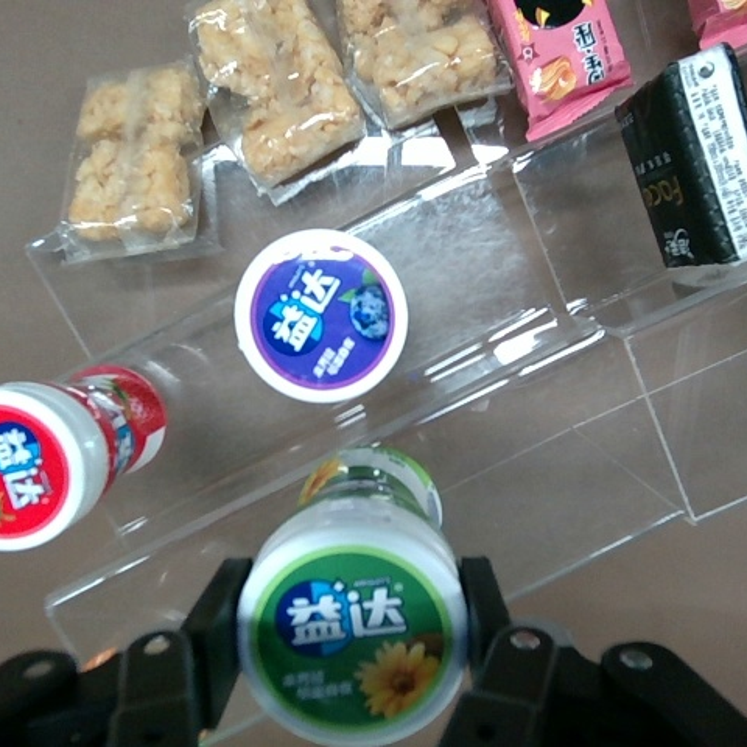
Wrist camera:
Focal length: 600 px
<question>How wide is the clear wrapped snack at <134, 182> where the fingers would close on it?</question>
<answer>6.3 centimeters</answer>
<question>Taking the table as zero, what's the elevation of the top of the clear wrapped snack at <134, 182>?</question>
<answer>5.6 centimeters</answer>
